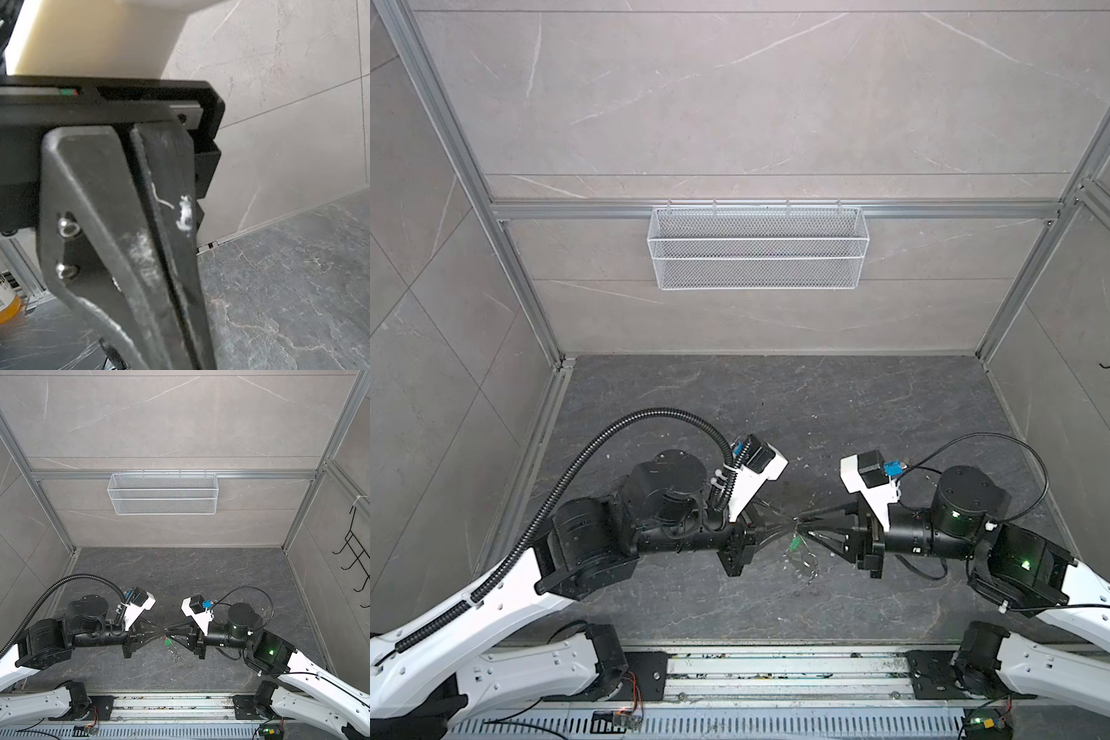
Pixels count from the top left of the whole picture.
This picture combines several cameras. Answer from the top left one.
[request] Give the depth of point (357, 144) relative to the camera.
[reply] About 76.8 centimeters.
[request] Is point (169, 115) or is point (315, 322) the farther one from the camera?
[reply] Point (315, 322), by depth.
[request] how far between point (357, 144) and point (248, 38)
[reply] I'd say 31.0 centimeters.
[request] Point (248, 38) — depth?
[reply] Approximately 67.2 centimeters.
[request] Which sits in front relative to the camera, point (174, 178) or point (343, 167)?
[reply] Point (174, 178) is nearer.
